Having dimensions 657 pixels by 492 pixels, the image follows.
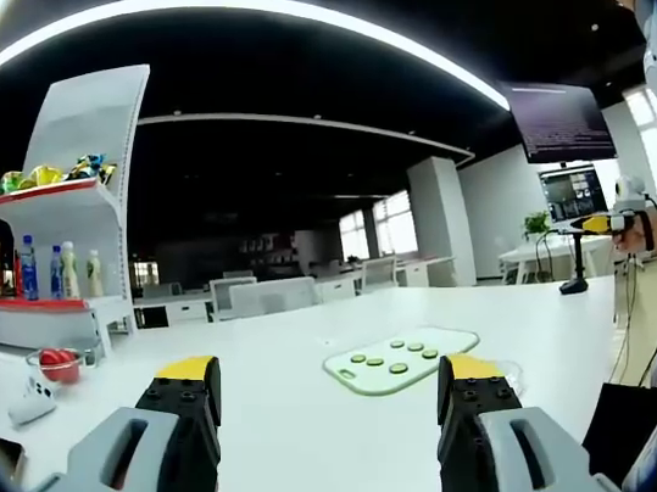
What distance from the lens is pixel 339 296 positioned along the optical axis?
2.722m

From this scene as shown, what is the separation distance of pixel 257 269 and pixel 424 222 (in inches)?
123.93

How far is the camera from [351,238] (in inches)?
208.90

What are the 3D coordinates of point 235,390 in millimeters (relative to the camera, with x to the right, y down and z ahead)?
(-159, 252, 376)

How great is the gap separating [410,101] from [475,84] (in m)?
1.047

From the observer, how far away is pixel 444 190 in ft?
13.870

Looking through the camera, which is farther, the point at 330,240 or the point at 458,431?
the point at 330,240

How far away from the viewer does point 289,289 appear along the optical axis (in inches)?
49.55

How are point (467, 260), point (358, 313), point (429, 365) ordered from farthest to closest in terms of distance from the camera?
point (467, 260)
point (358, 313)
point (429, 365)

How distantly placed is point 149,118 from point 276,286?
2.448 m

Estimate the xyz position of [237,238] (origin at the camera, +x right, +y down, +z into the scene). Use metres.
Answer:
(-1.543, -0.124, 4.166)

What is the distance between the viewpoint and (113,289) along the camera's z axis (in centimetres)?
73.6

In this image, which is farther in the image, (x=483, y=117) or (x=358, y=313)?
(x=483, y=117)

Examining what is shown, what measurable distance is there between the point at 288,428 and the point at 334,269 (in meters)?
4.520

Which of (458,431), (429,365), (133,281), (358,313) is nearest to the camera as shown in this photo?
(458,431)

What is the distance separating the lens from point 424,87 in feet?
8.603

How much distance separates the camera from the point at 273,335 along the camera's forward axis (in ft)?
2.478

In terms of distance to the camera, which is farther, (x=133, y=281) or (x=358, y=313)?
(x=133, y=281)

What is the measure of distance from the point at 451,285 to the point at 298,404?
4.309 m

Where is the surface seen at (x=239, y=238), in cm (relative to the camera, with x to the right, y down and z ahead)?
(-150.6, -12.5, 418.9)

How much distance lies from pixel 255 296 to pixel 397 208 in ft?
15.847

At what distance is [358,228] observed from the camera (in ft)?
17.826

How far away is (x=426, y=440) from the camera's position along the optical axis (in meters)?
0.198
